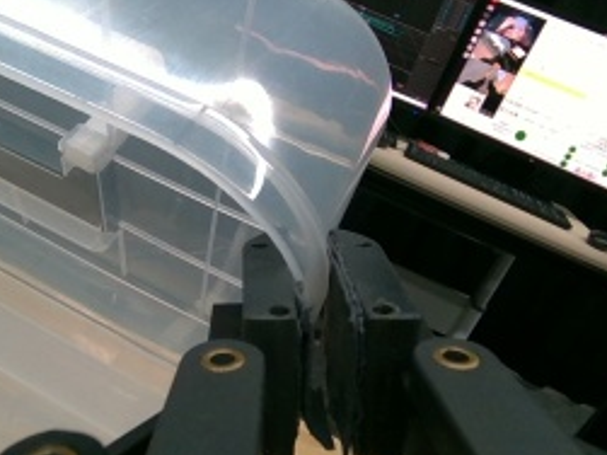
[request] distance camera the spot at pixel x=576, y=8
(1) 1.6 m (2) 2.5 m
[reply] 1
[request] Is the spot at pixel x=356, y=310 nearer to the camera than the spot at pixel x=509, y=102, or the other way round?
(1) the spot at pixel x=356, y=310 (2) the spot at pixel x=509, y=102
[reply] 1
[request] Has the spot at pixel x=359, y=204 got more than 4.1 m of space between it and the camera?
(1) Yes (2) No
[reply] 2
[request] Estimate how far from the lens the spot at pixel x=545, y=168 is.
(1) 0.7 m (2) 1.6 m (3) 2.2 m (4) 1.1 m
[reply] 2
